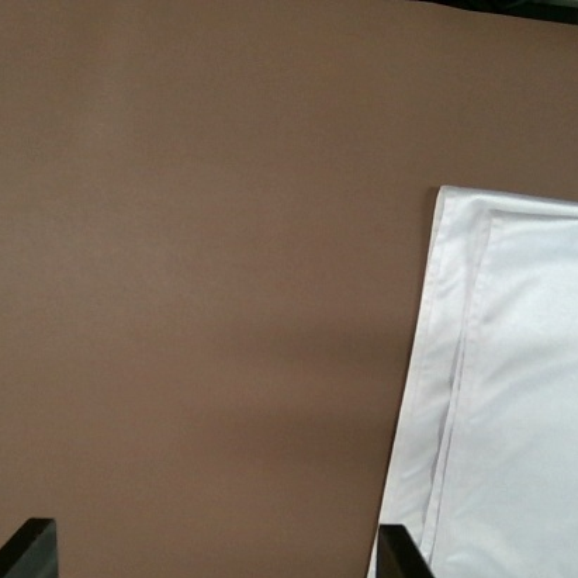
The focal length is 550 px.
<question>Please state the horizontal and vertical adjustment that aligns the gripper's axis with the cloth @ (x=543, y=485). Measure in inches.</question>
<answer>10.9 inches right, then 3.8 inches down</answer>
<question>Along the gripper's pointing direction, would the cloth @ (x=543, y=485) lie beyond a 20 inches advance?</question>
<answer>No</answer>
